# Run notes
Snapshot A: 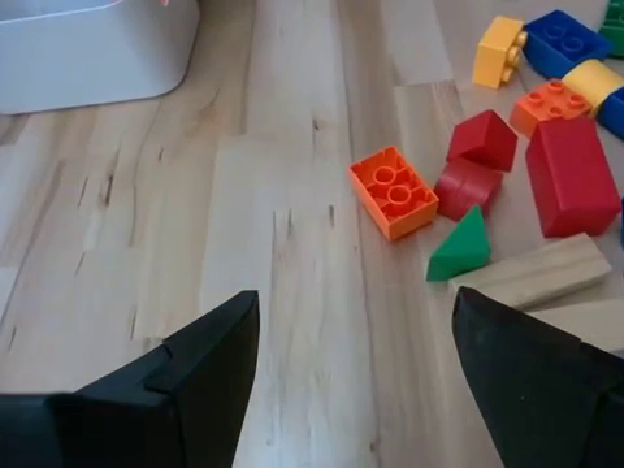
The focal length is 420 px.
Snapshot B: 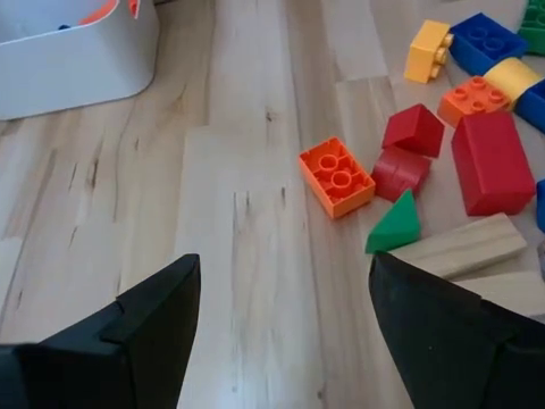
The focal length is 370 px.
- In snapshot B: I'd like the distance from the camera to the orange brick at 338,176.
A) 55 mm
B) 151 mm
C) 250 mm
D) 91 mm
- C
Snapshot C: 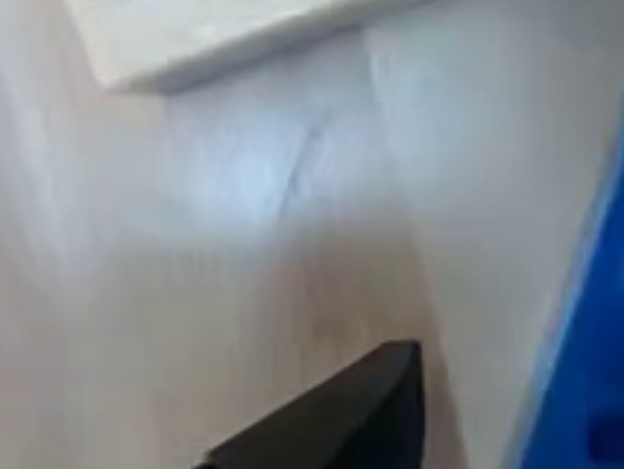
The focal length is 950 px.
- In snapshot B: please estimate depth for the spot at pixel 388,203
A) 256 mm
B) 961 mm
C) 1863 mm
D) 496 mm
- A
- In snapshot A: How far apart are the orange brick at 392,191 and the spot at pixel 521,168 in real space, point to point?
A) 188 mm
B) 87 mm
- B
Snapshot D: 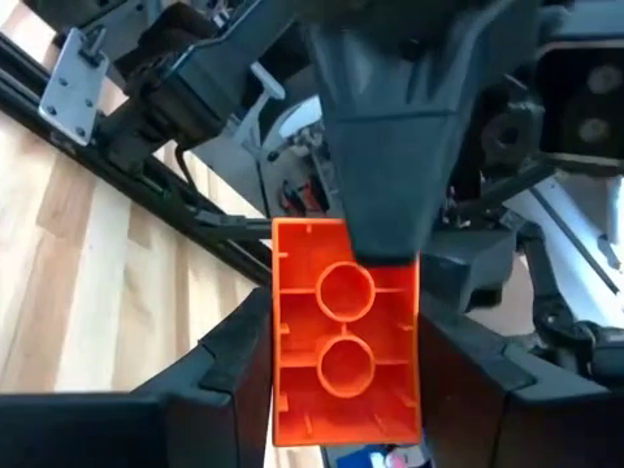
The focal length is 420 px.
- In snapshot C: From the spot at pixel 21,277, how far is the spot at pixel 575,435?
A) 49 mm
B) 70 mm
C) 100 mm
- B
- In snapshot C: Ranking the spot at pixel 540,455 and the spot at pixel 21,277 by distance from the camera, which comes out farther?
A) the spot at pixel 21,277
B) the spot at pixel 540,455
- A
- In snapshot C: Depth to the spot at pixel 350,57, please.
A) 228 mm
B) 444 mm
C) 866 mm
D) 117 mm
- D
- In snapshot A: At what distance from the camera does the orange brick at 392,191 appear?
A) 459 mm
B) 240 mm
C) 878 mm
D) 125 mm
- B
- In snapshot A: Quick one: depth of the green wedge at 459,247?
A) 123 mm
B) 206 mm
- B
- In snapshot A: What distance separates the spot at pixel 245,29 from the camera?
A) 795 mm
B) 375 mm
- B
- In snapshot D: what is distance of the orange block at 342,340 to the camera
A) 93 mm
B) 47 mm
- A
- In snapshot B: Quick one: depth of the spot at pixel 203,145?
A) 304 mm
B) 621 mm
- A
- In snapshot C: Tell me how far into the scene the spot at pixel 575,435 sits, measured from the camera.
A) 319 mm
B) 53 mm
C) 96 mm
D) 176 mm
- C
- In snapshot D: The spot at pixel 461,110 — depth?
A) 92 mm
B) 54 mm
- A
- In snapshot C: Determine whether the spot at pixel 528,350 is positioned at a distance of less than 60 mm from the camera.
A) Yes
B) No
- B
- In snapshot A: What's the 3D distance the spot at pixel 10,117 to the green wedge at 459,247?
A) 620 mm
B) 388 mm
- B
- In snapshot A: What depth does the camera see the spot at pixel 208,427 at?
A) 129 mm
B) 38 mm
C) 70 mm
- C
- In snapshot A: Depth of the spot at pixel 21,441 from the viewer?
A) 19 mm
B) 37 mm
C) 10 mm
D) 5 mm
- B
